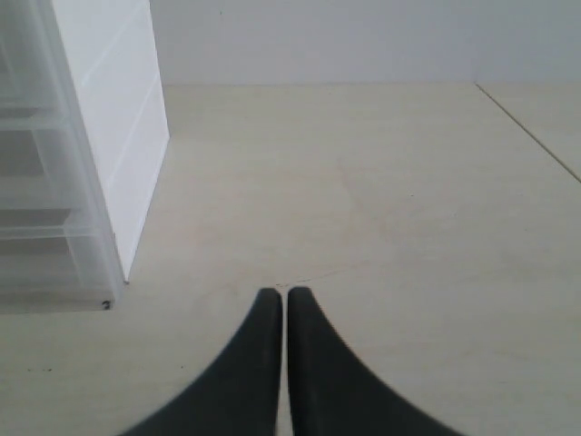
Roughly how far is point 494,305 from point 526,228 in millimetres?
109

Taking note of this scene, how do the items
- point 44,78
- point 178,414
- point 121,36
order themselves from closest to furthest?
point 178,414
point 44,78
point 121,36

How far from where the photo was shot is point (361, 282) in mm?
347

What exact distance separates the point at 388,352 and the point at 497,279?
0.119m

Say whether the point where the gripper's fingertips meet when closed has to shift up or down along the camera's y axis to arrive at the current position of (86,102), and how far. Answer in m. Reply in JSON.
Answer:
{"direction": "up", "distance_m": 0.088}

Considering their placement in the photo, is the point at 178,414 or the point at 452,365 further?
the point at 452,365

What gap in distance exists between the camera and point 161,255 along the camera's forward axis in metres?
0.366

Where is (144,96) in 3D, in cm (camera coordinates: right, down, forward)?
(-13.2, -9.2, 41.2)

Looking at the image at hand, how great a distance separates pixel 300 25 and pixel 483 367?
0.480 m

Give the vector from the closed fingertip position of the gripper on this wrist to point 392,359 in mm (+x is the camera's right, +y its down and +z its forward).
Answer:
(68, 74, 173)

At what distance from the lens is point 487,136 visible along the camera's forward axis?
548 mm

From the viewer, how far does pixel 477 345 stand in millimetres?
303

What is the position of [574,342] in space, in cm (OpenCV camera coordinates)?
(19.4, 9.9, 30.7)

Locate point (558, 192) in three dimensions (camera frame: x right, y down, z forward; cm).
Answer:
(27.1, -0.5, 45.4)

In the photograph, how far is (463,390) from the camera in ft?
0.910

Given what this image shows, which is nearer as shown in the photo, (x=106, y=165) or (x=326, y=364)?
(x=326, y=364)

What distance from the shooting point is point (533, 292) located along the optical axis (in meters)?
0.343

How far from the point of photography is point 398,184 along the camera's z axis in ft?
1.501

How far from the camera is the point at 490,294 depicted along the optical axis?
0.340 m

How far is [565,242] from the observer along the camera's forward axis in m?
0.392

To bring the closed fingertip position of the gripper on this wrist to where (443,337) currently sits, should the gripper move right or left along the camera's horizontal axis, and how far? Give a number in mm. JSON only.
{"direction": "right", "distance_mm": 106}

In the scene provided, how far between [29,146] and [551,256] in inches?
15.45

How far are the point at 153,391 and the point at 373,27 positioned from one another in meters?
0.532

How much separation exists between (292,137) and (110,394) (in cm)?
34.3

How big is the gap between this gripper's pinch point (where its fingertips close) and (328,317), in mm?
208

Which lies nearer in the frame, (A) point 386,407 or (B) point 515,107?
(A) point 386,407

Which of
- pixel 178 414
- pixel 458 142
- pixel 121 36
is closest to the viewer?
pixel 178 414
